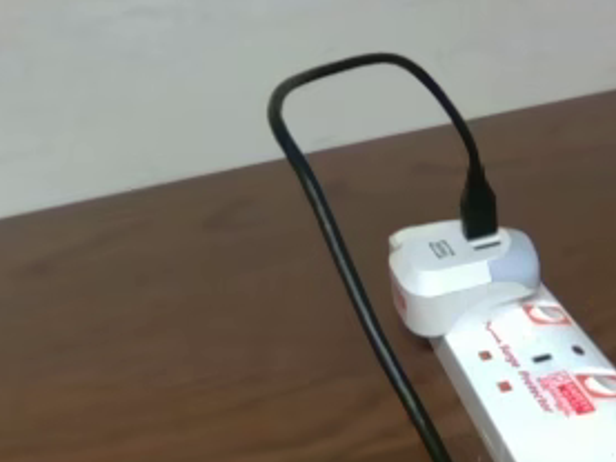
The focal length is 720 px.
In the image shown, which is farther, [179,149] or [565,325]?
[179,149]

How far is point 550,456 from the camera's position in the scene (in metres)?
0.268

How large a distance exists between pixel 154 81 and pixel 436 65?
0.236 m

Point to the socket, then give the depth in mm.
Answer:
(543, 392), 298 mm

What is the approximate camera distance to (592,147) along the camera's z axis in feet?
1.815

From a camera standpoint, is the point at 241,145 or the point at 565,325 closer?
the point at 565,325

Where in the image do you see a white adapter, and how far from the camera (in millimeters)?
(454, 269), 336 millimeters

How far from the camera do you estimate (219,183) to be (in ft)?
1.968

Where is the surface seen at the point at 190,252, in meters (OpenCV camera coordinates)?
(-0.083, 0.015, 0.507)

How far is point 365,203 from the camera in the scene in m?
0.530

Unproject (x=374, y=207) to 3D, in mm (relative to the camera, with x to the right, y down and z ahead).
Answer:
(48, -16, 521)

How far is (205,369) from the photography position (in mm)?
387

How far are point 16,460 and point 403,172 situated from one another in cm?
34.6

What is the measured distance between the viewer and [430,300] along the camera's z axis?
0.334 metres

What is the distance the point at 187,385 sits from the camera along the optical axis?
378 millimetres

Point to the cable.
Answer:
(368, 314)

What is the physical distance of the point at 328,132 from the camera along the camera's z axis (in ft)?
2.064

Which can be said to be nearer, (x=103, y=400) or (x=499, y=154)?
(x=103, y=400)

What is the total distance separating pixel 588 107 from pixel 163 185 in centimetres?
36.9

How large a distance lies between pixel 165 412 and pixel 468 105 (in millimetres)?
403
